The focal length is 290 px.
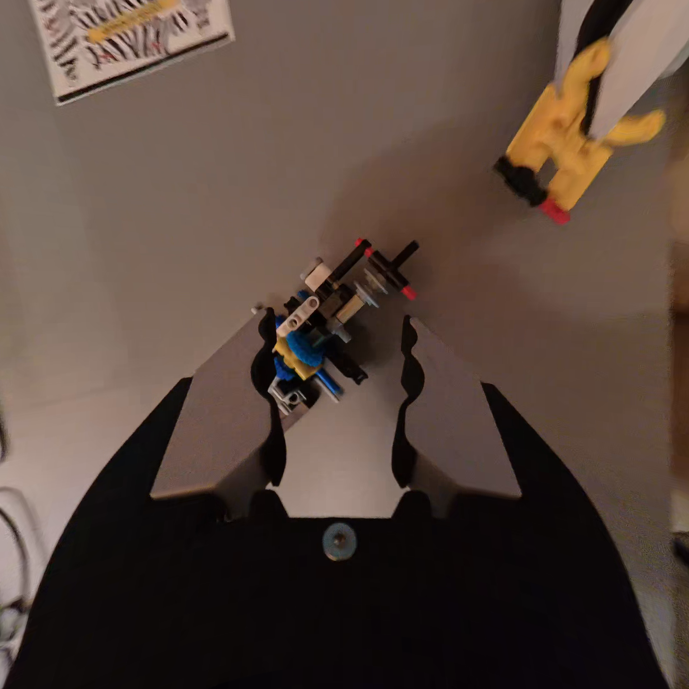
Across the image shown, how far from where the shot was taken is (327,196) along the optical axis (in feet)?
0.615

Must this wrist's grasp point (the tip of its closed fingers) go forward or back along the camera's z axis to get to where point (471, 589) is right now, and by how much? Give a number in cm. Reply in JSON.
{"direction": "back", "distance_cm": 10.8}

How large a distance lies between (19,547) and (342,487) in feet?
1.094

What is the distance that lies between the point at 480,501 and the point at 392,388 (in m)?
0.134

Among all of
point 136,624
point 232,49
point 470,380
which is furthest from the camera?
point 232,49

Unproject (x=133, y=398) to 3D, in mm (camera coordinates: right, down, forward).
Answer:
(-172, 44, 235)

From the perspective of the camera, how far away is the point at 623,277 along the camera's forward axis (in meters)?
0.162

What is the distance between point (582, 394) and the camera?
0.172 m

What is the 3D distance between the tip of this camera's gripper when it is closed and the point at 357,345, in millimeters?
46

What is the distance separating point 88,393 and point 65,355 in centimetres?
3.8

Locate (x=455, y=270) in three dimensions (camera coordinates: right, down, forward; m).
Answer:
(0.069, -0.046, 0.178)

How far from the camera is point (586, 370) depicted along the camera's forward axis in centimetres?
17.1

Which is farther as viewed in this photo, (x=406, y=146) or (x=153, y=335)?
(x=153, y=335)

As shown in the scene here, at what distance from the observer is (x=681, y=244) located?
15.7 cm

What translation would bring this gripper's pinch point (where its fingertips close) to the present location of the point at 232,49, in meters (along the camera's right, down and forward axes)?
(-0.072, -0.177, 0.035)

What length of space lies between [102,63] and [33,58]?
61 millimetres

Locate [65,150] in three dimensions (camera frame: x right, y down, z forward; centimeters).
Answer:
(-21.1, -14.6, 21.8)

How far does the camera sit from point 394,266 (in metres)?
0.149

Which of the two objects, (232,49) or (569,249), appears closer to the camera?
(569,249)

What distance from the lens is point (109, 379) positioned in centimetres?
23.7

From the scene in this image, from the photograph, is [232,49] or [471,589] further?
[232,49]

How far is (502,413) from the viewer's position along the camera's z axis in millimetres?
81

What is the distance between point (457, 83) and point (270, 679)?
0.803 ft

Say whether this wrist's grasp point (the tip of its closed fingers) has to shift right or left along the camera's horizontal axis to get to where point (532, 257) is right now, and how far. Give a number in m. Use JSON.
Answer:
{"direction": "right", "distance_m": 0.110}

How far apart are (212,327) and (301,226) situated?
98mm

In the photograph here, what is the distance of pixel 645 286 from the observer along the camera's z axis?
0.160m

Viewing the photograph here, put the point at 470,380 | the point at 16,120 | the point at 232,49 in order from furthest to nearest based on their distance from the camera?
the point at 16,120, the point at 232,49, the point at 470,380
